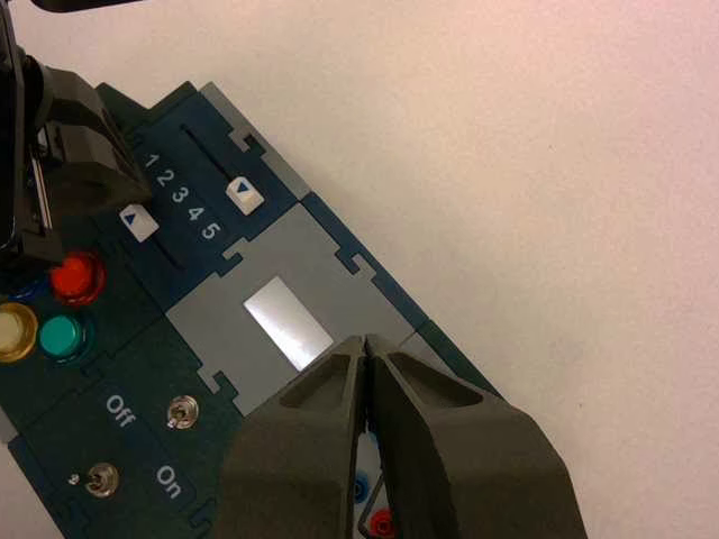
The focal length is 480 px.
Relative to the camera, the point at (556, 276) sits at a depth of 14 in.
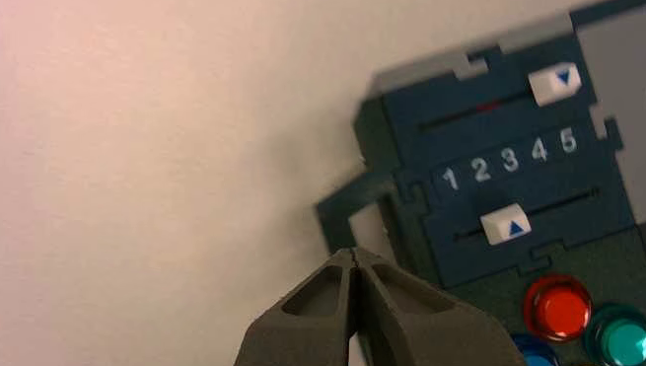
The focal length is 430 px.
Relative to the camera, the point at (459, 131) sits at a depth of 8 in.
